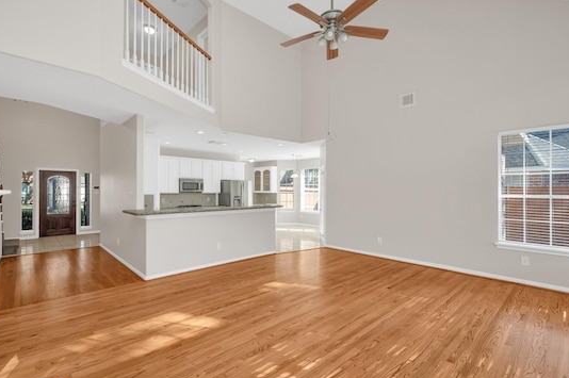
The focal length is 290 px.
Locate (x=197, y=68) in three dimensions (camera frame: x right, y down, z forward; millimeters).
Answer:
(-1534, -2116, 5102)

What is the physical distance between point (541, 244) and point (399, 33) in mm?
4190

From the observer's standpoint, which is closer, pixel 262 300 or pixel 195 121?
pixel 262 300

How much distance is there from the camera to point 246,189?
9579 millimetres

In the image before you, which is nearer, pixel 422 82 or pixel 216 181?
pixel 422 82

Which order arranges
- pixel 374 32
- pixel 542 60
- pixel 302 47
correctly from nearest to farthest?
pixel 374 32
pixel 542 60
pixel 302 47

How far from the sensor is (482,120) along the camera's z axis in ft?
15.1

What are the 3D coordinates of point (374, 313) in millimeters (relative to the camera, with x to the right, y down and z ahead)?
(964, 1343, 3149)

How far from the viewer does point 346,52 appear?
6.34 metres

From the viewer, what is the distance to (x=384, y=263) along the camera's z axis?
5.33 meters

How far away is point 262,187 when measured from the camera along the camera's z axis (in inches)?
426

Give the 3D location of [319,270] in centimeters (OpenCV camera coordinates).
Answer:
(56, 135, 479)

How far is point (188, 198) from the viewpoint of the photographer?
865cm

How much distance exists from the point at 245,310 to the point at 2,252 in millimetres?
5811

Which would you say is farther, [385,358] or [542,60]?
[542,60]

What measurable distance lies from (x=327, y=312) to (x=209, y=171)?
6572 millimetres

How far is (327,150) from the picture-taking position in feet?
22.0

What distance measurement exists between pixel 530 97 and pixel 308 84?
4.29 metres

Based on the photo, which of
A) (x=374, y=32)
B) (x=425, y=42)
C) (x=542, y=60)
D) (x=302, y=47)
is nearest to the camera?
(x=374, y=32)

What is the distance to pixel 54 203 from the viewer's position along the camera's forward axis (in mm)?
8203

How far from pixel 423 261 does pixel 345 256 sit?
139 cm

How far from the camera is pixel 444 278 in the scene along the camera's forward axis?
14.7ft

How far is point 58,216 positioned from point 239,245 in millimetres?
6300
